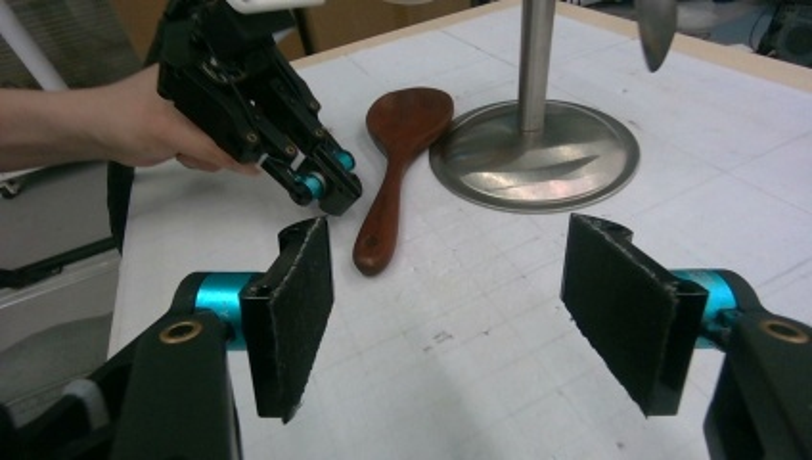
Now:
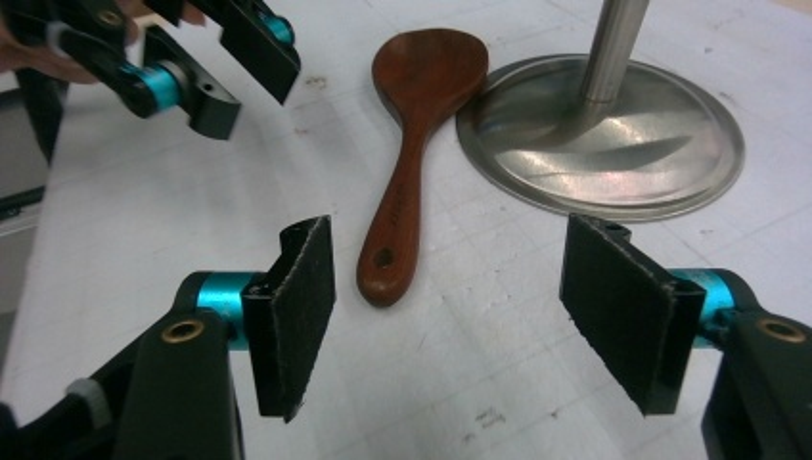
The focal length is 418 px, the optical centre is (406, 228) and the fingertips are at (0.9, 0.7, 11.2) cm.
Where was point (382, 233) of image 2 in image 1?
[371, 226]
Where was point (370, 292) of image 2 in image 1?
[362, 264]
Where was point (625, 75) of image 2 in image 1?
[546, 111]
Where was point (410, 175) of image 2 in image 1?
[392, 190]
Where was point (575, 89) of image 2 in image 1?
[514, 123]
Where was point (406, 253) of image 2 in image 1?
[388, 238]
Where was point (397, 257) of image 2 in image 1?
[381, 240]
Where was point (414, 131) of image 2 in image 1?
[395, 159]
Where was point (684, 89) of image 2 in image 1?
[599, 119]
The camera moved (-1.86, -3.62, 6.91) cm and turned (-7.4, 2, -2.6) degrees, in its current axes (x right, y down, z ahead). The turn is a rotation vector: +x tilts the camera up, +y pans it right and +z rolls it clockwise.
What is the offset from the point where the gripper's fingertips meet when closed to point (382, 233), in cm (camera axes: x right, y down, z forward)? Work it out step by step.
Match in image 1: (371, 226)
Lens distortion: small
Without the rotation = (371, 226) rotated by (7.4, -2, 2.6) degrees = (357, 170)
Parallax in y = 170 - 233 = -63 px
Pixels from centre = 170 - 228 = -58 px
Depth = (focal length × move down - pixels from centre × move ahead) / parallax = (418 × (-3.62) - (-58) × 6.91) / (-63) = (-1513.16 - (-400.78)) / (-63) = -1112.38 / (-63) = 17.7 cm
Right of the camera = (x - centre x) × depth / focal length = (382 - 406) × 17.7 / 418 = -1.0 cm
Down from the camera = (y - centre y) × depth / focal length = (233 - 228) × 17.7 / 418 = 0.2 cm
From the fingertips = (right, down, depth) - fingertips = (-1.0, 0.2, 17.7) - (0.9, 0.7, 11.2) = (-1.9, -0.5, 6.5) cm
Would the fingertips close on that exact spot? no
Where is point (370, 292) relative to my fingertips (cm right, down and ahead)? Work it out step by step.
Match in image 1: (362, 264)
Lens distortion: small
Without the rotation = (362, 264) rotated by (7.4, -2, 2.6) degrees = (347, 208)
Parallax in y = 208 - 292 = -84 px
Pixels from centre = 208 - 228 = -20 px
Depth = (focal length × move down - pixels from centre × move ahead) / parallax = (418 × (-3.62) - (-20) × 6.91) / (-84) = (-1513.16 - (-138.2)) / (-84) = -1374.96 / (-84) = 16.4 cm
Right of the camera = (x - centre x) × depth / focal length = (370 - 406) × 16.4 / 418 = -1.4 cm
Down from the camera = (y - centre y) × depth / focal length = (292 - 228) × 16.4 / 418 = 2.5 cm
From the fingertips = (right, down, depth) - fingertips = (-1.4, 2.5, 16.4) - (0.9, 0.7, 11.2) = (-2.3, 1.8, 5.2) cm
Would the fingertips close on that exact spot? no
